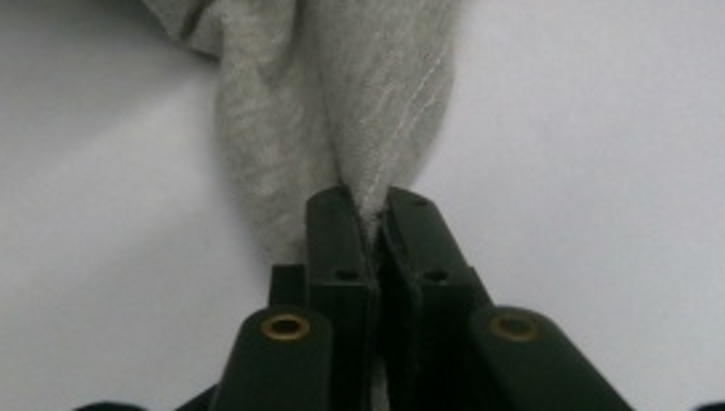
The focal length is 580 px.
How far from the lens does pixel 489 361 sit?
2.57 inches

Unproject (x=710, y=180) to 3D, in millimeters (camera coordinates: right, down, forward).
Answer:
(87, -6, 154)

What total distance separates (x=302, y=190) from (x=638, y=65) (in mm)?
107

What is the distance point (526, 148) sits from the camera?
0.460ft

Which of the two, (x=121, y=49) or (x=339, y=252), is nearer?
(x=339, y=252)

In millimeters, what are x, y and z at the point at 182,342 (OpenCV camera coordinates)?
(-33, 25, 104)

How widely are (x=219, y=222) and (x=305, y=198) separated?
22 mm

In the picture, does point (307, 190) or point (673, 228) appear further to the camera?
point (673, 228)

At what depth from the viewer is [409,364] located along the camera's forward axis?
0.249 ft

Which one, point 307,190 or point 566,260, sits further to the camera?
point 566,260

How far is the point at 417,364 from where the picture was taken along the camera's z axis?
0.075 meters

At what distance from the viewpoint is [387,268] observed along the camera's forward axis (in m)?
0.086

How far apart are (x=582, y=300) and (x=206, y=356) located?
8.2cm

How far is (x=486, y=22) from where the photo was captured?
148mm

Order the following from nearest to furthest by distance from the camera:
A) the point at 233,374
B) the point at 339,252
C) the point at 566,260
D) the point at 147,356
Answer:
the point at 233,374 → the point at 339,252 → the point at 147,356 → the point at 566,260

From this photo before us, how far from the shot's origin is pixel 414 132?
10.7 centimetres

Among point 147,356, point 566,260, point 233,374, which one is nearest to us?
point 233,374

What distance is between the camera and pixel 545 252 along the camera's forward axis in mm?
133

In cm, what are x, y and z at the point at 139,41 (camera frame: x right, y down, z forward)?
(-4.7, -3.5, 11.9)

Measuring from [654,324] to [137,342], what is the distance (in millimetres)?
111

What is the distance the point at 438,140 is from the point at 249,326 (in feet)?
0.254

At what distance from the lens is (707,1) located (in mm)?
174

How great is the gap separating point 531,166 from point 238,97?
7.3cm
